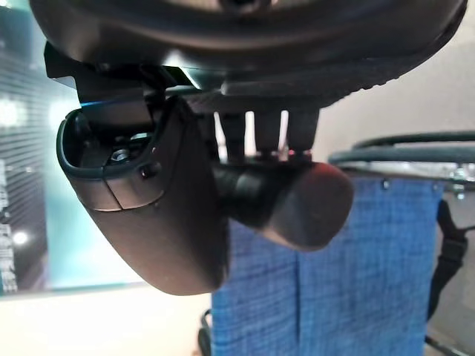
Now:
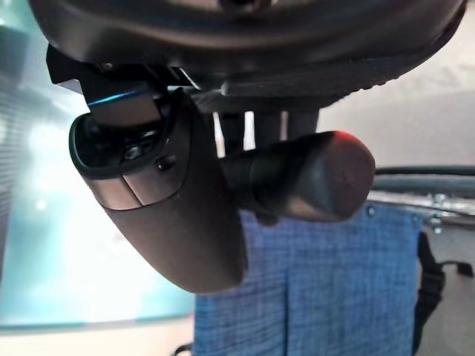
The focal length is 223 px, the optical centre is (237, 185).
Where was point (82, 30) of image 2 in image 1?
on the gripper
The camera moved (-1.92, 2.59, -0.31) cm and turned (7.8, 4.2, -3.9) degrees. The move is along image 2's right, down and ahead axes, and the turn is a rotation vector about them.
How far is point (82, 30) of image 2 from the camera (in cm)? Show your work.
Match in image 1: it moves with the camera, so can't triangulate
Depth ~ 3.8 cm
